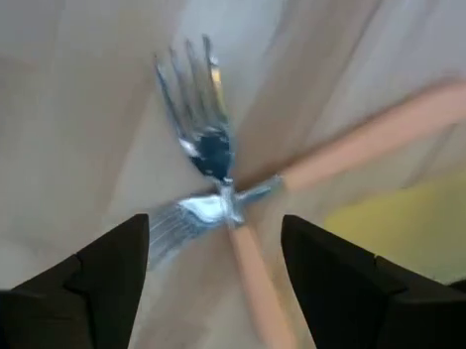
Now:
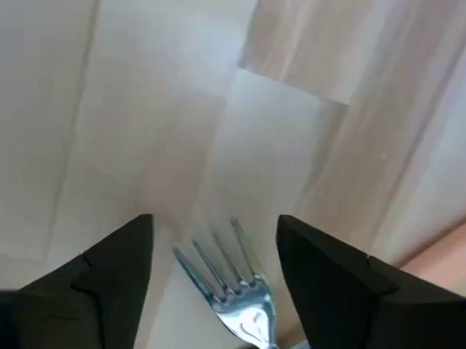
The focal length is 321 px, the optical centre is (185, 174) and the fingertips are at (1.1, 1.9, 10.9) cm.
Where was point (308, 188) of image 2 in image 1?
[278, 35]
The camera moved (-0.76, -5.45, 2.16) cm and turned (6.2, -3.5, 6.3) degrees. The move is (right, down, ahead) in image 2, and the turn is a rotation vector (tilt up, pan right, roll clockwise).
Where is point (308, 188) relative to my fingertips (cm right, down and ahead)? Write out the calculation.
Match in image 1: (278, 35)
Lens distortion: small
With the camera's turn undone = (278, 35) rotated by (-6.2, 3.5, -6.3) degrees = (282, 62)
Parallax in y = 62 - 188 = -126 px
Pixels from centre = 62 - 174 = -112 px
Depth = (focal length * move down - pixels from centre * move ahead) / parallax = (321 * (-5.45) - (-112) * 2.16) / (-126) = (-1749.45 - (-241.92)) / (-126) = -1507.53 / (-126) = 12.0 cm
Right of the camera = (x - centre x) * depth / focal length = (308 - 185) * 12.0 / 321 = 4.6 cm
Down from the camera = (y - centre y) * depth / focal length = (188 - 174) * 12.0 / 321 = 0.5 cm
From the fingertips = (right, down, depth) - fingertips = (4.6, 0.5, 12.0) - (1.1, 1.9, 10.9) = (3.5, -1.4, 1.1) cm
Is that point where the fingertips would close? maybe
